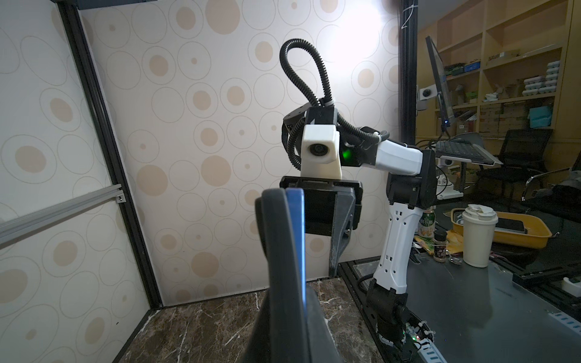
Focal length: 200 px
Query: Do you think the surface at (57, 194) or the surface at (208, 168) is closer to the camera?
Result: surface at (57, 194)
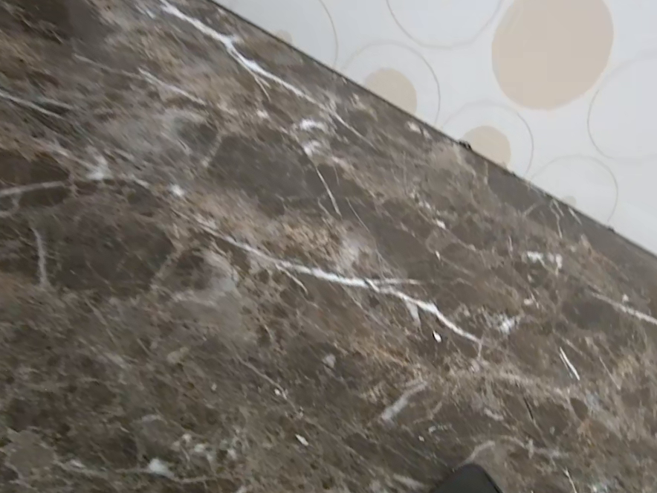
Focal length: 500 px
Query: Do you think the surface at (536, 305) or the surface at (215, 374) is closer to the camera?
Result: surface at (215, 374)
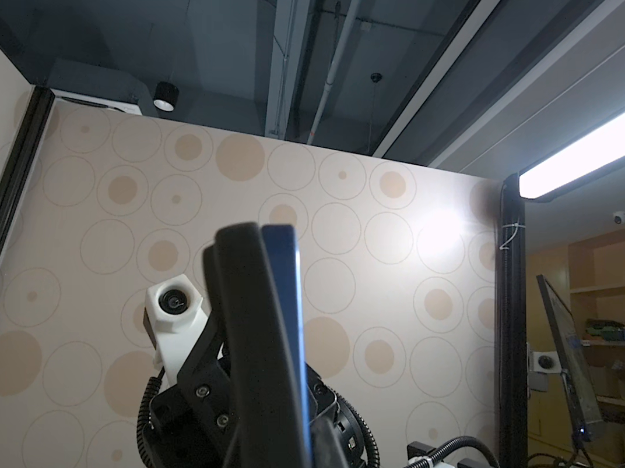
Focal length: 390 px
Query: Do you think the surface at (523, 53) or the surface at (105, 339) is closer to the camera?
Result: surface at (105, 339)
